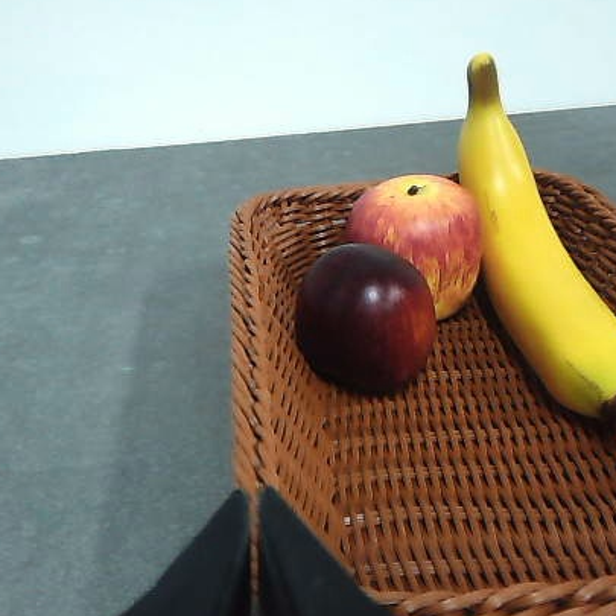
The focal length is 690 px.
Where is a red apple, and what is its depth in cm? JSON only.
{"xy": [423, 216], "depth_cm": 32.8}
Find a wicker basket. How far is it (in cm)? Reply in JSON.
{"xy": [514, 531], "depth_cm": 25.0}
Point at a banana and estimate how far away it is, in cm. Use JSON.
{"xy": [566, 330], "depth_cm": 28.9}
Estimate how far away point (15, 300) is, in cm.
44.0
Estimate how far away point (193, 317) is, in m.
0.407
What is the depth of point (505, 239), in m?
0.339
